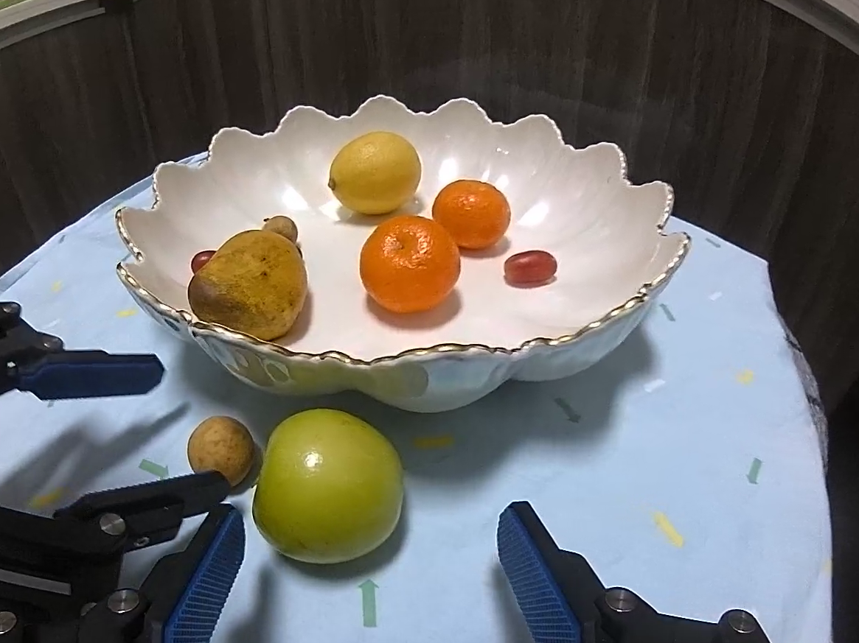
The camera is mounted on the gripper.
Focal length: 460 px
Query: Is the lemon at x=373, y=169 supposed to come closer to the camera or go farther from the camera to get to the green apple?
a. closer
b. farther
Result: a. closer
Query: With the gripper camera view in mind, would the green apple be wider than 90 mm?
a. No
b. Yes
Result: a. No
Query: To get the lemon onto the green apple, is the required image direction down or up?
a. up
b. down
Result: b. down
